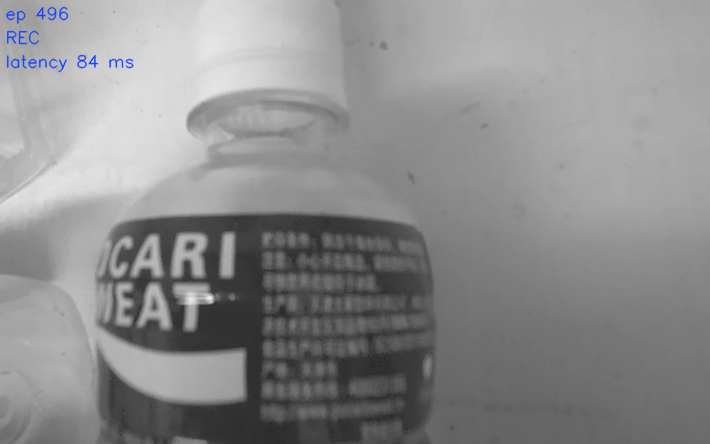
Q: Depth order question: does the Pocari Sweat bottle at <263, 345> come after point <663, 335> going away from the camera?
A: No
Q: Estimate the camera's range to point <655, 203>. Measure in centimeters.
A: 11.0 cm
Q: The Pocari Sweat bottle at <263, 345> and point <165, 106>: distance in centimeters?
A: 9.0 cm
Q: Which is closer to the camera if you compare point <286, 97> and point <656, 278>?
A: Point <286, 97>
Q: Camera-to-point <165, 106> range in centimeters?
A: 12.3 cm
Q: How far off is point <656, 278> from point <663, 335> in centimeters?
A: 1.1 cm
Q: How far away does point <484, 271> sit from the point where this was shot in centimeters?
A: 11.4 cm
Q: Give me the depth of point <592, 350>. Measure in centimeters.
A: 11.2 cm
